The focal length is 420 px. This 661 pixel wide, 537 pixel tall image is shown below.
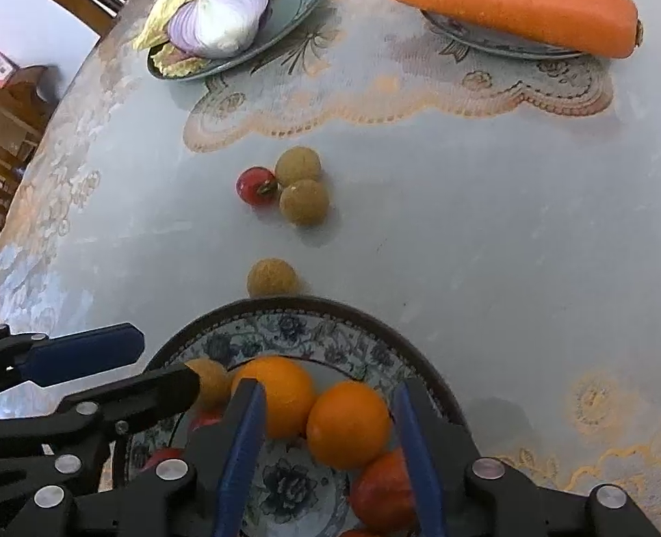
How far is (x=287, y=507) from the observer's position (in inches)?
6.48

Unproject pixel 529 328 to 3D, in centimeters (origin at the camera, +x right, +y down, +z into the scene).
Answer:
(8.8, 2.6, 17.0)

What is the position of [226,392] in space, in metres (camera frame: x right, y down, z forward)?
(-0.047, 0.056, 0.180)

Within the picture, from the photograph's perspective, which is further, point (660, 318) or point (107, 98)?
point (107, 98)

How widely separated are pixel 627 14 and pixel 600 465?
0.738 feet

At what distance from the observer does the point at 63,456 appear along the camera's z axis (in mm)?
84

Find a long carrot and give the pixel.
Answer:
[504, 4]

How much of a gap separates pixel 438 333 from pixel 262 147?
0.530 feet

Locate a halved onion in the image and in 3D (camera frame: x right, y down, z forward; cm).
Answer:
(220,14), at (-8.5, -19.6, 27.5)

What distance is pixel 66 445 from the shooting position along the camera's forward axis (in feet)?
0.305

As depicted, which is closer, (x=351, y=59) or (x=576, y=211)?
(x=576, y=211)

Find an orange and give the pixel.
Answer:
[348,425]

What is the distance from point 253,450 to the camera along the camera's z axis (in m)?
0.091

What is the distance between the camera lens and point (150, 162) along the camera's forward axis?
0.296 m

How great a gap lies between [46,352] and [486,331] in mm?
186

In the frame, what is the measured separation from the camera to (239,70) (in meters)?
0.308

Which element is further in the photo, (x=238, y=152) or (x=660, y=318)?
(x=238, y=152)

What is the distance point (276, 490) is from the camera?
0.556 ft

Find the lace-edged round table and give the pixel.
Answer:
[573,247]

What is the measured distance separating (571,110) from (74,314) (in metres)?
0.352

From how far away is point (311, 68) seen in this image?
0.922ft
